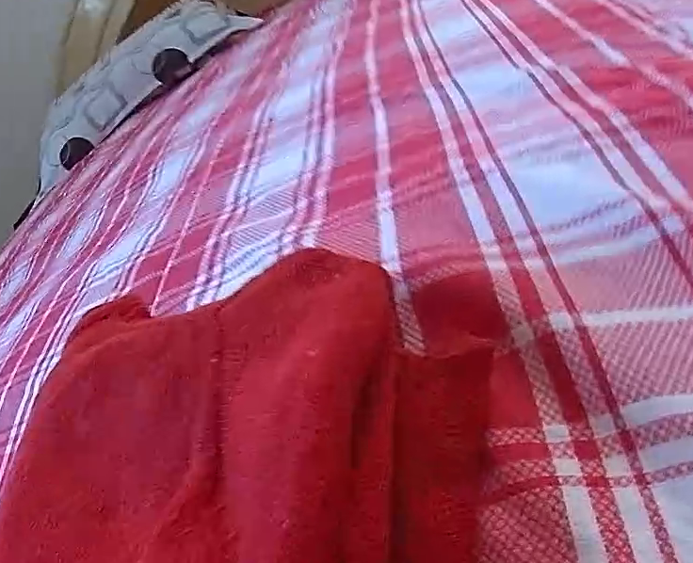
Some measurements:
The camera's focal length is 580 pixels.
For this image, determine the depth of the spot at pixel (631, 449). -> Approx. 136 millimeters.
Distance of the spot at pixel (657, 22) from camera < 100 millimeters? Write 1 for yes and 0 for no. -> 0
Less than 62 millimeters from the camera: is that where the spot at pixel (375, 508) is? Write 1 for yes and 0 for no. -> 0
